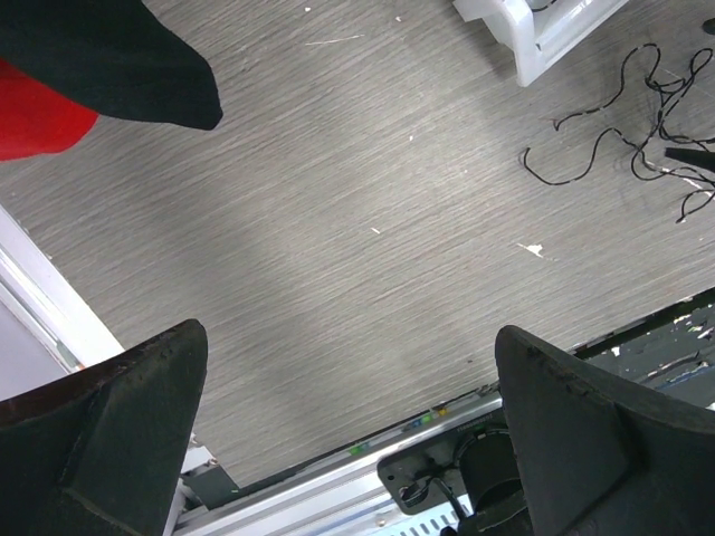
depth of the spot at pixel 492,118
Report lengths in cm.
32.5

In this picture, how far from the camera is the spot at pixel 213,448? Report lengths in cm.
42.5

In three-dimensional space, how far apart are the spot at pixel 492,118 and the spot at pixel 69,380? Report lengths in cm.
29.9

the spot at pixel 342,26 further than 50 cm from cam
Nope.

